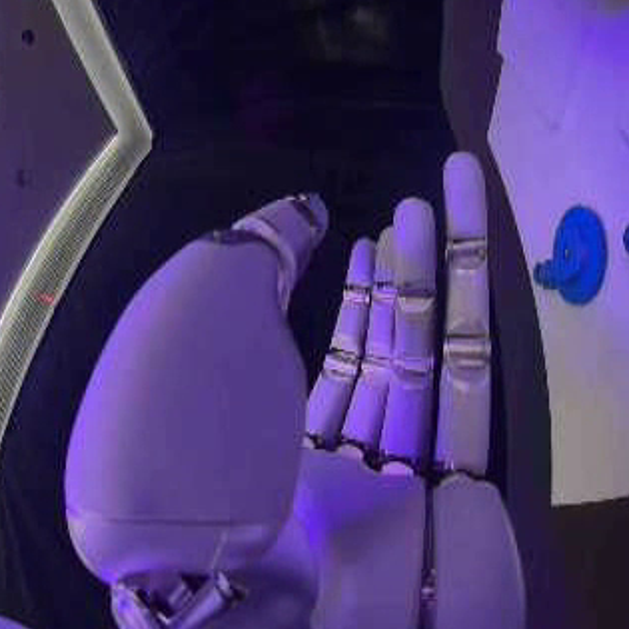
* **viewer distance to pixel (146, 178):** 110.3 centimeters
* **camera depth of pixel (50, 230):** 84.8 centimeters
* **pixel (140, 154)-pixel (120, 248) closer to camera:** pixel (120, 248)
* **sensor-to-pixel (68, 324) distance:** 88.4 centimeters
* **pixel (110, 214) observed depth:** 107.8 centimeters
* **real distance pixel (50, 230) to pixel (146, 178):** 53.4 centimeters
* **pixel (62, 184) z distance from camera:** 86.7 centimeters
